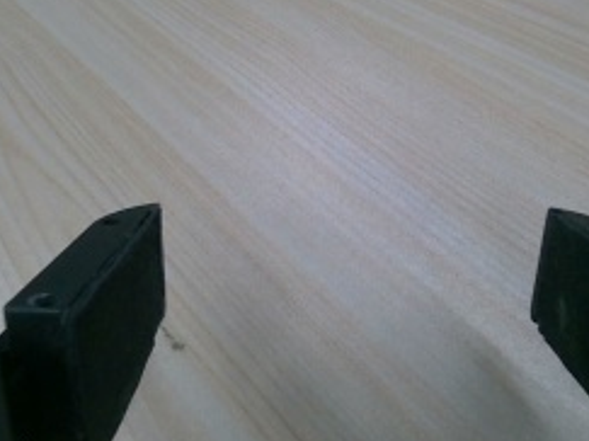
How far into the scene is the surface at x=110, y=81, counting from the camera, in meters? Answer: ~0.181 meters
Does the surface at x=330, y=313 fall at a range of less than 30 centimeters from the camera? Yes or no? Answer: yes
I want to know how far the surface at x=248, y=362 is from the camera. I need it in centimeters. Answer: ~12.5 centimeters
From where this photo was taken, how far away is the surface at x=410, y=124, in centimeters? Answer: ~15.3 centimeters
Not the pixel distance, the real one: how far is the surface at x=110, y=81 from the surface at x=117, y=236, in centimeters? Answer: ~11.7 centimeters
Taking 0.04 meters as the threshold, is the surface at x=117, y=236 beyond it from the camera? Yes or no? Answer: yes
